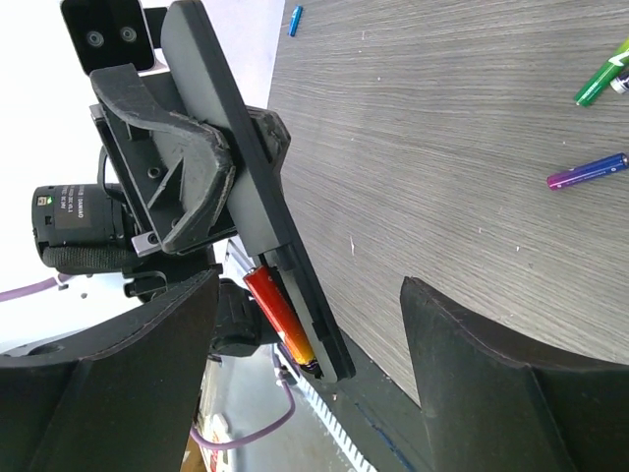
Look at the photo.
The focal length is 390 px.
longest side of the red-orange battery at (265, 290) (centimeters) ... 4.3
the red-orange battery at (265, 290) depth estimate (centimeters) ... 15.0
